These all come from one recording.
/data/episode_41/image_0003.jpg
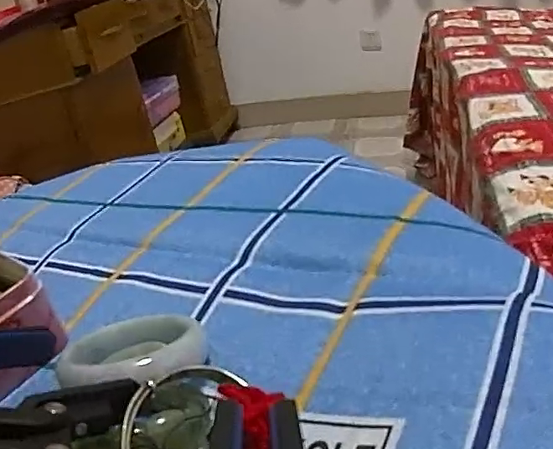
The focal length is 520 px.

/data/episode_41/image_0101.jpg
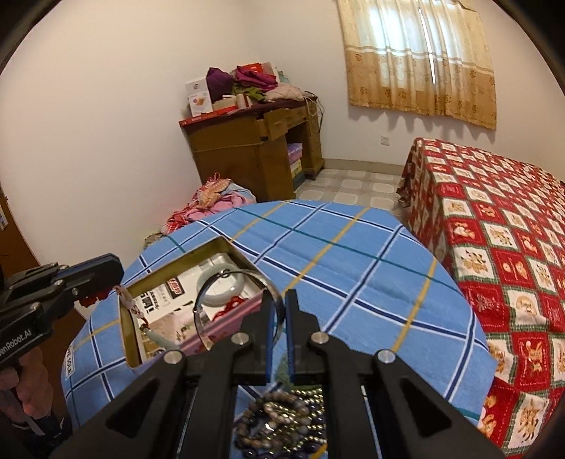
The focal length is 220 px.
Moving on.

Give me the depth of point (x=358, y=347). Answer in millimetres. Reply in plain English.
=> The distance between the lens and point (x=358, y=347) is 198 mm.
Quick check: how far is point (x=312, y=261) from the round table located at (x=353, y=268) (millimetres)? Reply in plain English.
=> Going straight from point (x=312, y=261) to the round table located at (x=353, y=268) covers 62 mm.
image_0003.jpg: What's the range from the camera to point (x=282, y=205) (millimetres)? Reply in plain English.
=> Measured from the camera, point (x=282, y=205) is 338 mm away.
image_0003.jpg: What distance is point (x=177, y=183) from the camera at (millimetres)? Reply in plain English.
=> The estimated depth of point (x=177, y=183) from the camera is 411 mm.
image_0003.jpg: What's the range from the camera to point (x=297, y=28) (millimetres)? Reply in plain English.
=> As far as I can tell, point (x=297, y=28) is 2166 mm from the camera.
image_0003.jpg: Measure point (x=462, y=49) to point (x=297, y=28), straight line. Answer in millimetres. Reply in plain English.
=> Measured in 3D, the distance from point (x=462, y=49) to point (x=297, y=28) is 1518 mm.
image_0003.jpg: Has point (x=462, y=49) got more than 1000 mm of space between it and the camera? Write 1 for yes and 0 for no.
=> 0
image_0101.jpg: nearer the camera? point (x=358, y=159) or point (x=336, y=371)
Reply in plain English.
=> From the camera's viewpoint, the closer of point (x=358, y=159) and point (x=336, y=371) is point (x=336, y=371).
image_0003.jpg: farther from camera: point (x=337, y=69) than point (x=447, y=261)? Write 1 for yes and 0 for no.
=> 1
